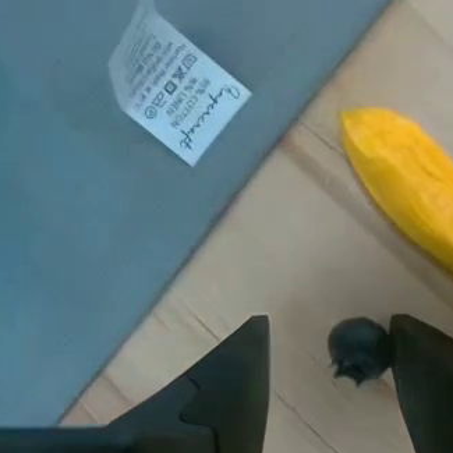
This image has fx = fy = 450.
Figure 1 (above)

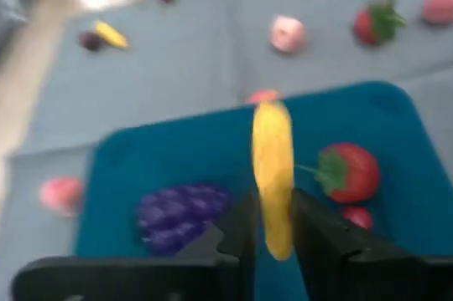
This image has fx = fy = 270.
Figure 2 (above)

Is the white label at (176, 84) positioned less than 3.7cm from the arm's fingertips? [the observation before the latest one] no
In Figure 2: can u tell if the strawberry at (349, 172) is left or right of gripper Right, judging by the image.
